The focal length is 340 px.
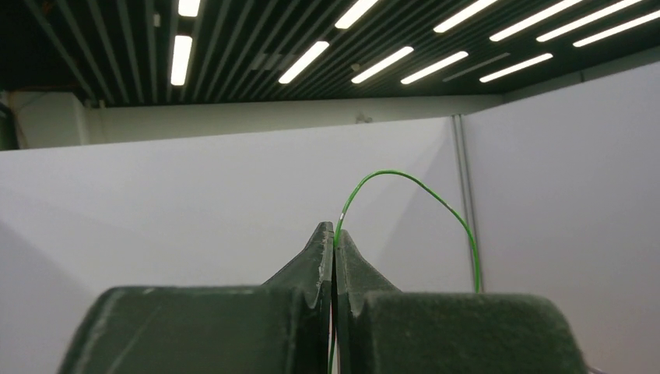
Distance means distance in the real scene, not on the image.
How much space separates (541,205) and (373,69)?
2.37 m

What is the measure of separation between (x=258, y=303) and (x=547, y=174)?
3.287 ft

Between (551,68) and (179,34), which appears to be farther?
(551,68)

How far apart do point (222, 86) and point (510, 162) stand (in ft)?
8.50

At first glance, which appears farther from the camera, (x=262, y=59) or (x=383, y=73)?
(x=383, y=73)

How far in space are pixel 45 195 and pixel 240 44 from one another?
2.11 meters

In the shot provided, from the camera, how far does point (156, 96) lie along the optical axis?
2844 millimetres

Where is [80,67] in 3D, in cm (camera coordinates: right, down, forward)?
(-185.1, -89.1, 240.6)

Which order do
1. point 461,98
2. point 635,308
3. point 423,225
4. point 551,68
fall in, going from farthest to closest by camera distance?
point 461,98 > point 551,68 > point 423,225 > point 635,308

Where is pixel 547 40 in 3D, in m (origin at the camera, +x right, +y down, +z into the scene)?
(1.762, -1.244, 2.766)

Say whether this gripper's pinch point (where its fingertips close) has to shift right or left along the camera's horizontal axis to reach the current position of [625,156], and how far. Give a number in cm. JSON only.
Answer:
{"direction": "right", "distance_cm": 62.1}

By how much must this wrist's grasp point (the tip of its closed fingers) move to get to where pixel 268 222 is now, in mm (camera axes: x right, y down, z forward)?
(-174, 64, 720)

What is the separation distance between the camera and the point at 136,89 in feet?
8.81

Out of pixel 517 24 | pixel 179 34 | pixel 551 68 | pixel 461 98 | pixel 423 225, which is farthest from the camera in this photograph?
pixel 461 98

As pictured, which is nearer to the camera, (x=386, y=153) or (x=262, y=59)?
(x=386, y=153)

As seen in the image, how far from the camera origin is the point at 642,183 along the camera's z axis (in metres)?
0.69

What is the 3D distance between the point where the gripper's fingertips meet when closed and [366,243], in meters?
0.82

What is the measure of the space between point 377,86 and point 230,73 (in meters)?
1.37

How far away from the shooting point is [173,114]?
9.826 feet

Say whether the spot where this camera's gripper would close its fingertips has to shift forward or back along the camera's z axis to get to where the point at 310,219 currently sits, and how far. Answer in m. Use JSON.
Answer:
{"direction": "forward", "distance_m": 0.757}

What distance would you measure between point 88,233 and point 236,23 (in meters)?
2.00

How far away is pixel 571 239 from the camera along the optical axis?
2.776 ft

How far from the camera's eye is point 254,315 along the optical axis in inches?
1.31

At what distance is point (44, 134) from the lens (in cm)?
250.4

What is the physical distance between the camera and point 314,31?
8.122 feet

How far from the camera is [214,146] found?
832 millimetres

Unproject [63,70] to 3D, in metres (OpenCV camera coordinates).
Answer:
(-1.978, -0.870, 2.410)
